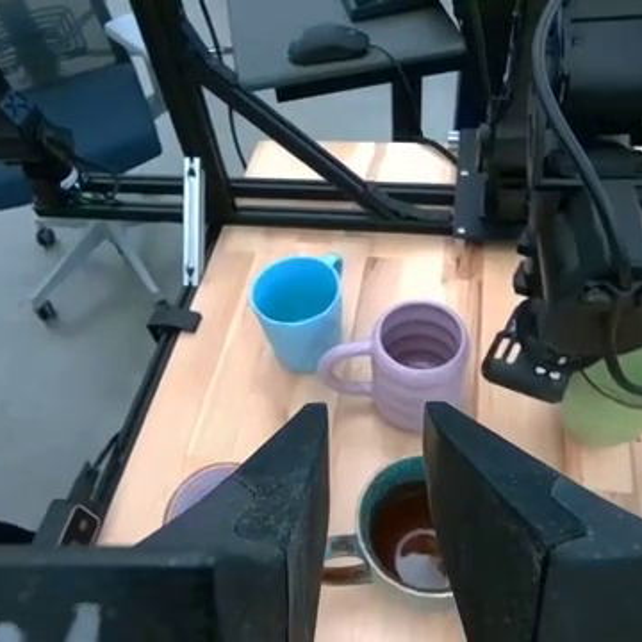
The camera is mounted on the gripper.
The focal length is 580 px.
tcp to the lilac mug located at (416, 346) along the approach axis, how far 40.3 cm.
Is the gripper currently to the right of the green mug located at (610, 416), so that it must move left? Nope.
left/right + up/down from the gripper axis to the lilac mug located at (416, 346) Right by 7.3 cm / down by 15.5 cm.
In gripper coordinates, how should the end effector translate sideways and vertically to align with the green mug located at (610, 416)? Right by 21.2 cm / down by 17.1 cm.
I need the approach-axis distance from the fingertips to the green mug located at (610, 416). 30.2 cm.
